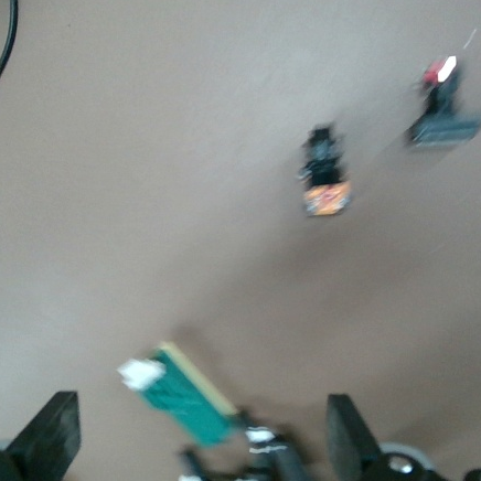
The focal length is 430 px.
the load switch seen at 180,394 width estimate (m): 0.06
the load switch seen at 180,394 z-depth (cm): 44
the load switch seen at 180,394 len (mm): 121
